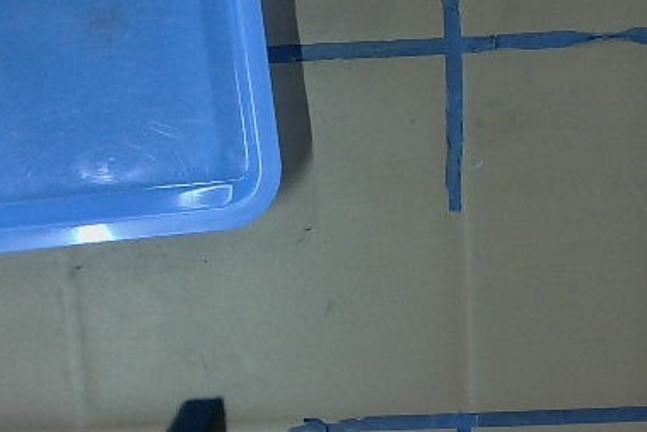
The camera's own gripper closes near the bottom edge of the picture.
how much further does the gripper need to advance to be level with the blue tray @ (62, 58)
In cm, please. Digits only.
32.9

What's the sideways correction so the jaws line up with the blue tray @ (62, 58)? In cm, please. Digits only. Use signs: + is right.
-22.1

